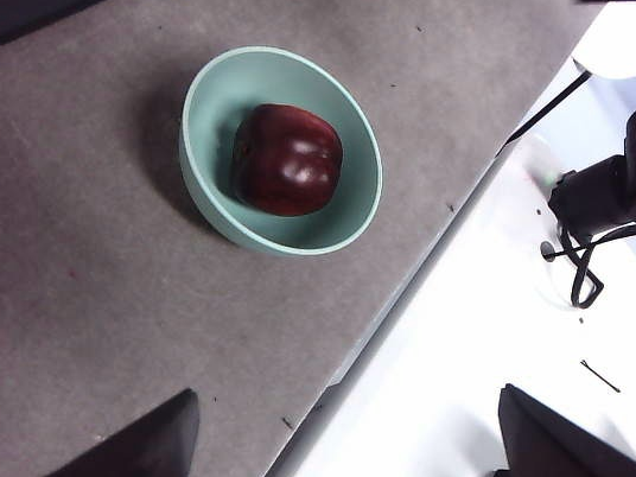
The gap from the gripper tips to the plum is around 192 mm.
